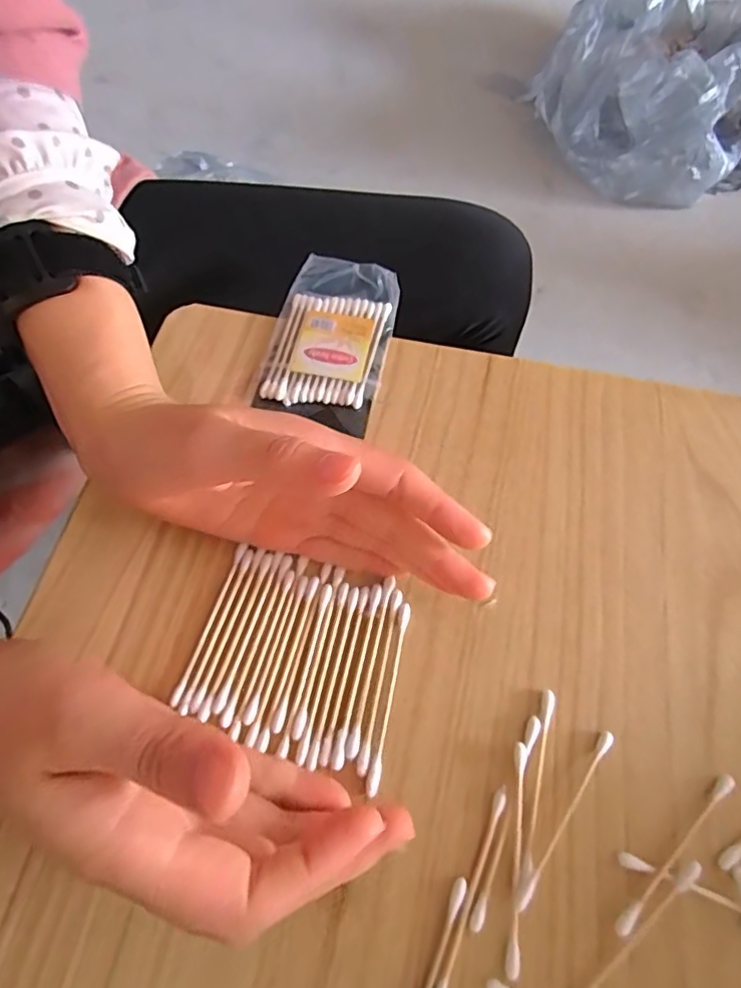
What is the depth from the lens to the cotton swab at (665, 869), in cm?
21.7
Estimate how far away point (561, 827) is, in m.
0.219
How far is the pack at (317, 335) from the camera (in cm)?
32.7
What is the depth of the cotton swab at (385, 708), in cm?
23.9
